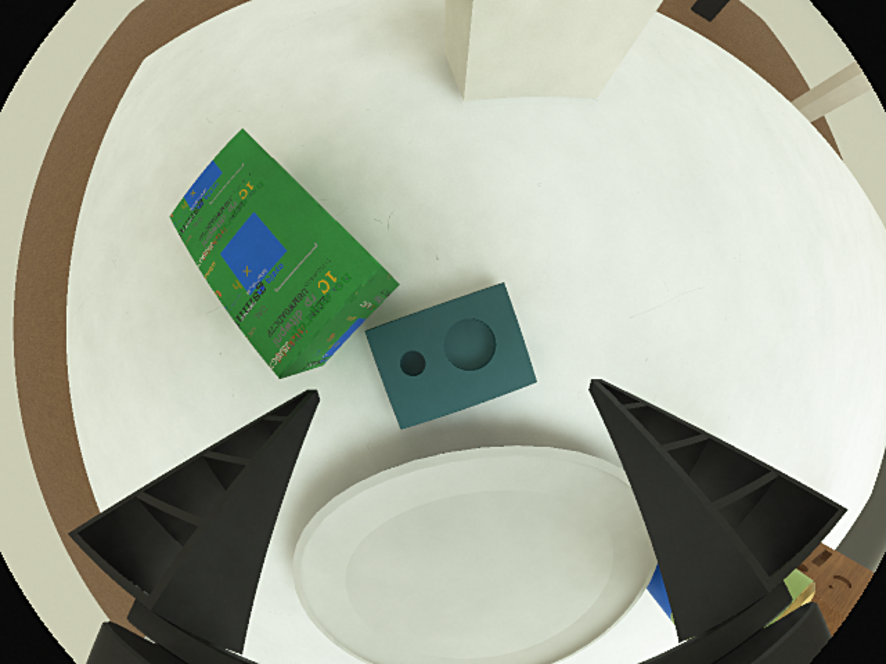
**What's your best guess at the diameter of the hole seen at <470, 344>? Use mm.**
21

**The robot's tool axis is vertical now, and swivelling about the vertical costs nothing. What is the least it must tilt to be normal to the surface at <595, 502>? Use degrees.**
16

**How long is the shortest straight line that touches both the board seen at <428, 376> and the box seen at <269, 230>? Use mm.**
4

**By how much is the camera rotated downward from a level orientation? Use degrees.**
89

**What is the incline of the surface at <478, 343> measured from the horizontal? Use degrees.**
0

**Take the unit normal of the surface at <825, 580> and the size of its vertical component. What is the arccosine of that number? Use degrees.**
89

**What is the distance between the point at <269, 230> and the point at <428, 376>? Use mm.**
82

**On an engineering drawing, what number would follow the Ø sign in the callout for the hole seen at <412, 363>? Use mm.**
10

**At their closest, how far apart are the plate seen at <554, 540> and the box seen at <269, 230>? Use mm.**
51

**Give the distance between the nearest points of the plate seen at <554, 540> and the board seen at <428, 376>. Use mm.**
14

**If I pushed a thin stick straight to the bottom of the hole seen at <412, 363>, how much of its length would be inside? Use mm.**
8

